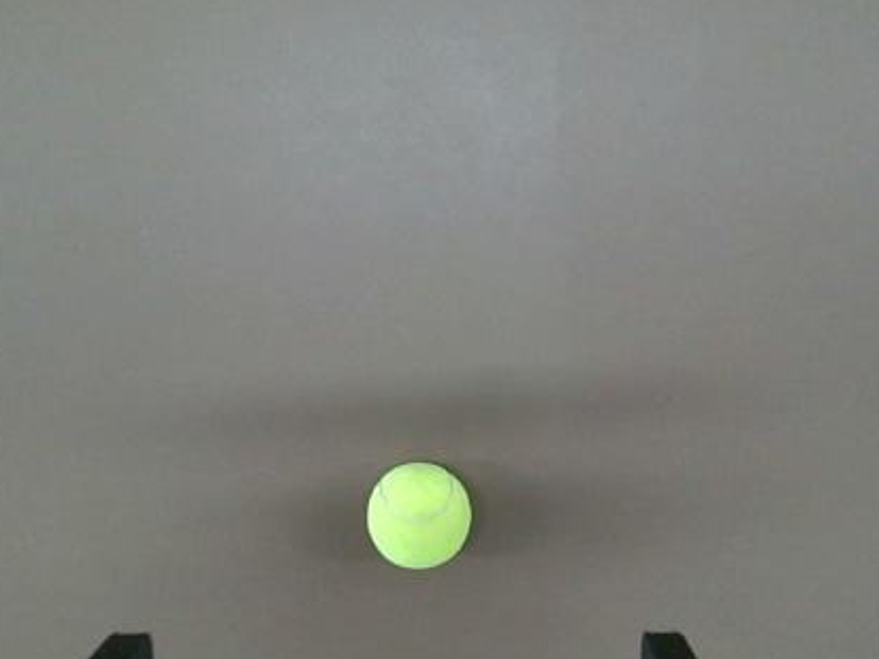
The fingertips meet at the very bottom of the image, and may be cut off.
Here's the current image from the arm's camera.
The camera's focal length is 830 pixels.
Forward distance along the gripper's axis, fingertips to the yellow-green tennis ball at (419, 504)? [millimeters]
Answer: 326 millimeters
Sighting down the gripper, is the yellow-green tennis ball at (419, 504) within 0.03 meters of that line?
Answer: No
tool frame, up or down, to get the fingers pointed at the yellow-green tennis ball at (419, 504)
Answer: Down
